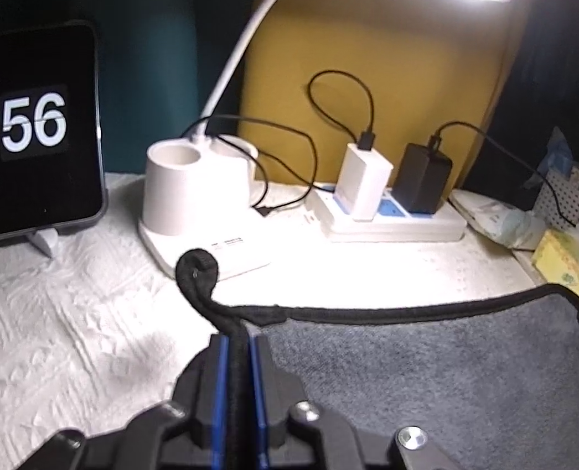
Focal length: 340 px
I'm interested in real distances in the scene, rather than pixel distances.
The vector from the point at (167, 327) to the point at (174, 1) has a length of 26.8cm.
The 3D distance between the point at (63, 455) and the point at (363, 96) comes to 35.0cm.
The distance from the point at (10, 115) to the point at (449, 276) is 42.5cm.
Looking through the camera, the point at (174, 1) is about 23.3cm away.
